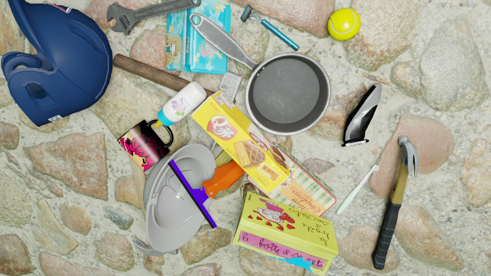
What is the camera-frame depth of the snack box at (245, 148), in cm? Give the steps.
Opposite edges: (204, 100), (283, 182)
Actual size across the line of sight ≈ 24.3 cm
Size in pixels = √((283 − 204)² + (182 − 100)²) = 114 px
Focal length ≈ 350 px
Distance = focal length × actual size ÷ size in pixels = 350 × 24.3 ÷ 114 = 74.6 cm
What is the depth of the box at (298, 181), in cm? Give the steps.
Opposite edges: (276, 147), (336, 199)
Actual size across the line of sight ≈ 19.2 cm
Size in pixels = √((336 − 276)² + (199 − 147)²) = 79 px
Distance = focal length × actual size ÷ size in pixels = 350 × 19.2 ÷ 79 = 85.1 cm
